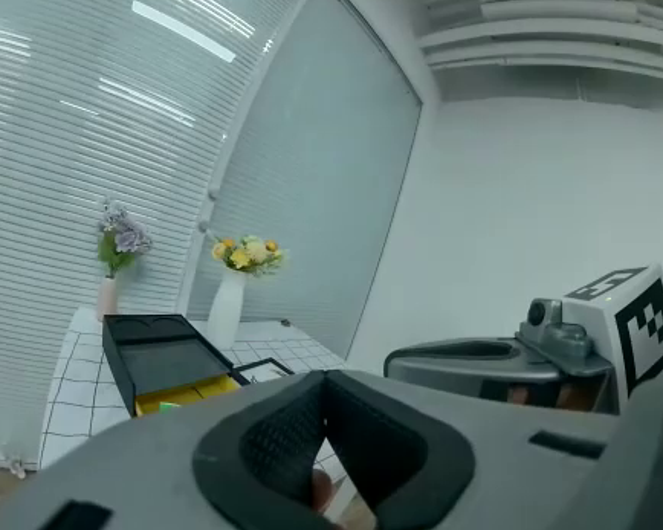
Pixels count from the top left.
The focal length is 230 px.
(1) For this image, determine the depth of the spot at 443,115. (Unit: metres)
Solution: Somewhere near 1.428 m.
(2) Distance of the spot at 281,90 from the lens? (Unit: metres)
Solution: 0.752 m or so.
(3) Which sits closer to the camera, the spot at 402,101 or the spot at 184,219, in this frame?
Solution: The spot at 184,219 is the nearer one.
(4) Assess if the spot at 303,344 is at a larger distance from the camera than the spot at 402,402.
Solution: yes
